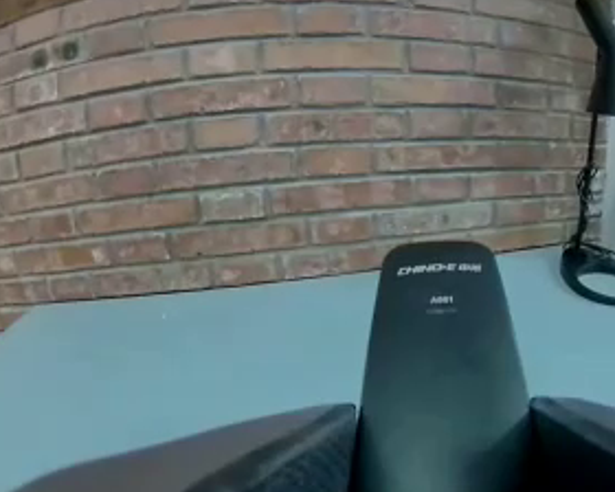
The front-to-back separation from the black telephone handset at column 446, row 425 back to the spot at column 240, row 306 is 489 mm.
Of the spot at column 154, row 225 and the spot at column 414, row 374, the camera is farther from the spot at column 154, row 225.
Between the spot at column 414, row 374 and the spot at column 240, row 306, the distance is 501 mm.
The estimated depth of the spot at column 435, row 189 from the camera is 565 mm.
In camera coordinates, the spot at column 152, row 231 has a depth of 616 mm.
